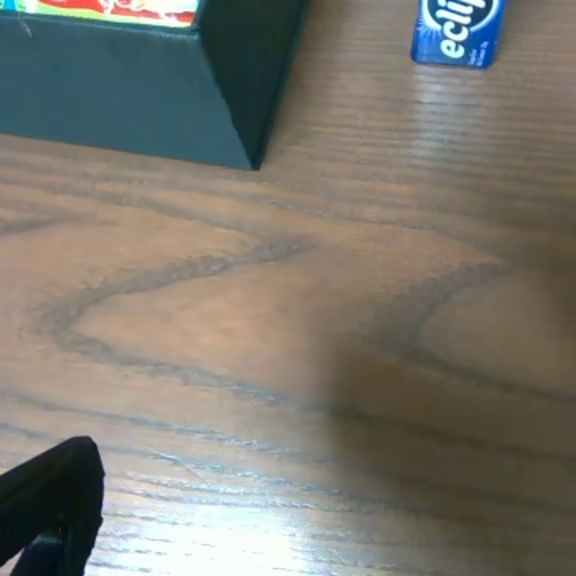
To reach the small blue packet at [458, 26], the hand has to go right.
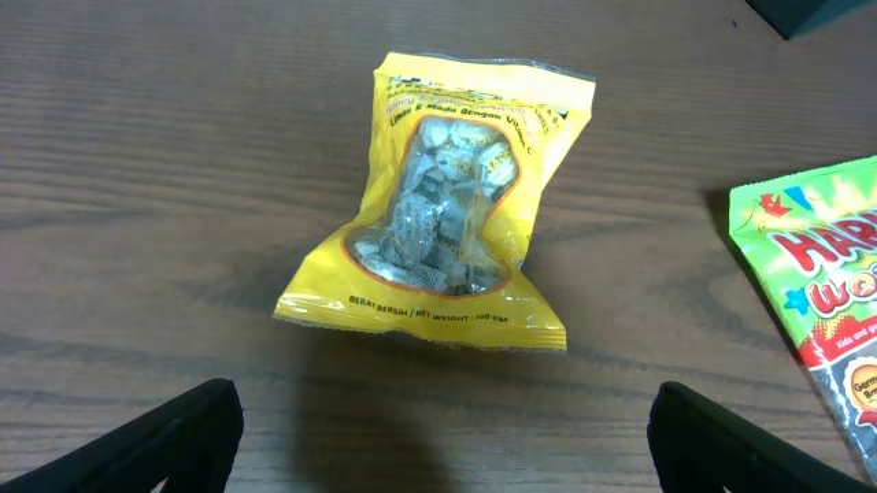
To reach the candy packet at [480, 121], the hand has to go right.
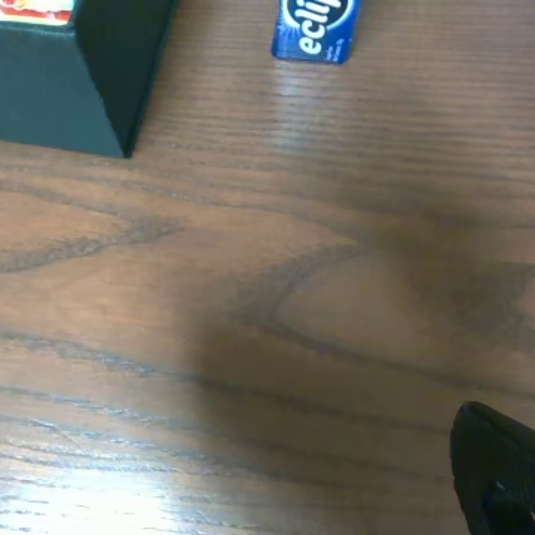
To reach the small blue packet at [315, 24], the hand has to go right.
